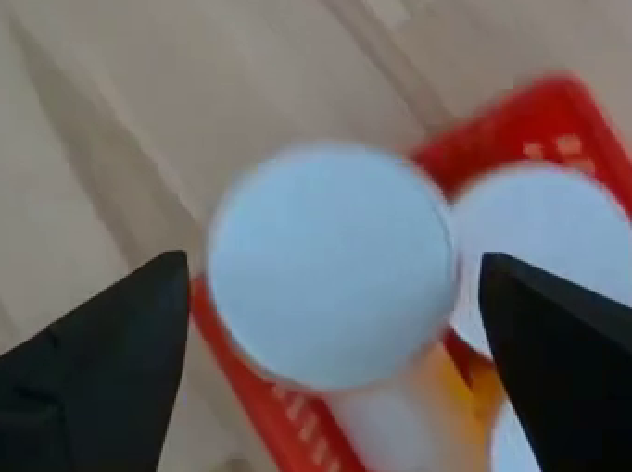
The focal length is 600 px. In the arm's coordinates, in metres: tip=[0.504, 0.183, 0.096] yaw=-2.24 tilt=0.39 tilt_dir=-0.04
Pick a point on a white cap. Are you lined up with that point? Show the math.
White cap: at (330, 267)
Going straight down, the gripper lands at: (341, 274)
Error right in the image: about -0.002 m
Error up in the image: about 0.001 m
Image right, in the arm's axes = (cos(yaw), sin(yaw)) = (cos(-2.24), sin(-2.24)) = (-0.620, -0.784)
Image up, in the arm's axes = (-sin(yaw), cos(yaw)) = (0.784, -0.620)
Move = error right * image right + error up * image up = -0.002 * (-0.620, -0.784) + 0.001 * (0.784, -0.620) = (0.002, 0.001) m
Goal = tip + move = (0.504, 0.183) + (0.002, 0.001) = (0.506, 0.184) m
Distance to move = sqrt(0.002^2 + 0.001^2) = 0.002 m
Lined up (within 0.02 m)? 0.002 < 0.02, so yes
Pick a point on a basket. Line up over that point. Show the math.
Basket: at (573, 132)
Going straight down, the gripper lands at: (341, 274)
Error right in the image: about 0.048 m
Error up in the image: about 0.026 m
Image right, in the arm's axes = (cos(yaw), sin(yaw)) = (cos(-2.24), sin(-2.24)) = (-0.620, -0.784)
Image up, in the arm's axes = (-sin(yaw), cos(yaw)) = (0.784, -0.620)
Move = error right * image right + error up * image up = 0.048 * (-0.620, -0.784) + 0.026 * (0.784, -0.620) = (-0.009, -0.054) m
Goal = tip + move = (0.504, 0.183) + (-0.009, -0.054) = (0.495, 0.129) m
Distance to move = sqrt((-0.009)^2 + (-0.054)^2) = 0.055 m
Already lined up (within 0.02 m)? 0.055 >= 0.02, so no
